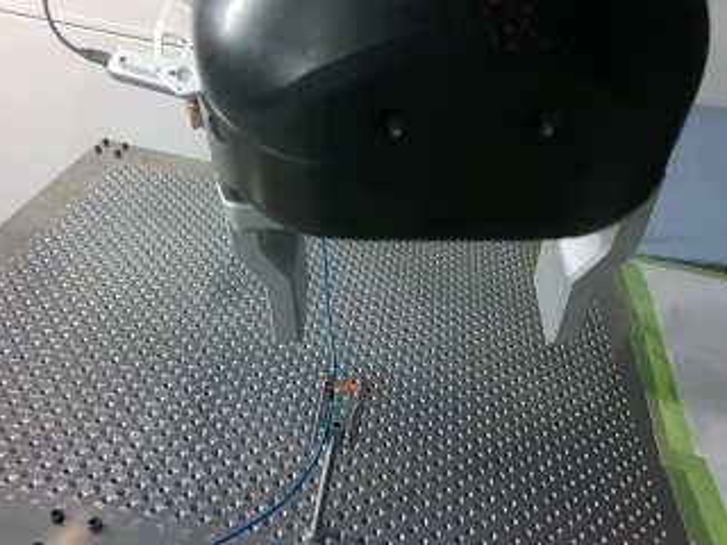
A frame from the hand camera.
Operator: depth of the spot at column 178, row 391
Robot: 668 millimetres.
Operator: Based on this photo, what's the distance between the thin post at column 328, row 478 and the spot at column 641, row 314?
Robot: 586 millimetres.
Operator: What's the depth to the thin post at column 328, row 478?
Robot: 525 millimetres.
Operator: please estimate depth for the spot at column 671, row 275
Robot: 1049 millimetres.
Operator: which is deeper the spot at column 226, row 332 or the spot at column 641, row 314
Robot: The spot at column 641, row 314.
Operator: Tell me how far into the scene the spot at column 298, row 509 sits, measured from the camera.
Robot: 577 millimetres.
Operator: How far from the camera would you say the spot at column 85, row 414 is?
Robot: 627 millimetres.
